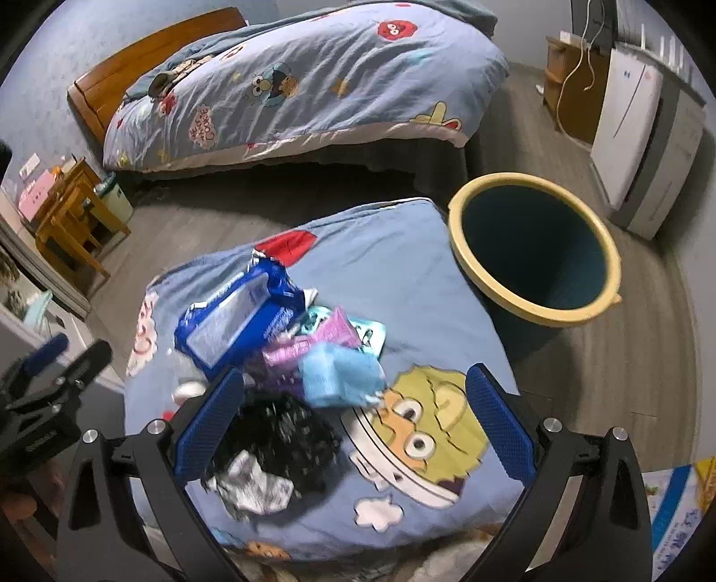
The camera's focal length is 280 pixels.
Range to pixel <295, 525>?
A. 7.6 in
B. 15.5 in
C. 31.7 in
A

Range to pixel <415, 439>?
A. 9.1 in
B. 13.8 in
A

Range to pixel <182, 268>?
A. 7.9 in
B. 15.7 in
B

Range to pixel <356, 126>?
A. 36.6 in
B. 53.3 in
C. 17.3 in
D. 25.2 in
C

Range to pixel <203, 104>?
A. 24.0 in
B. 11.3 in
A

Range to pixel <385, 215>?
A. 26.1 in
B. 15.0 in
B

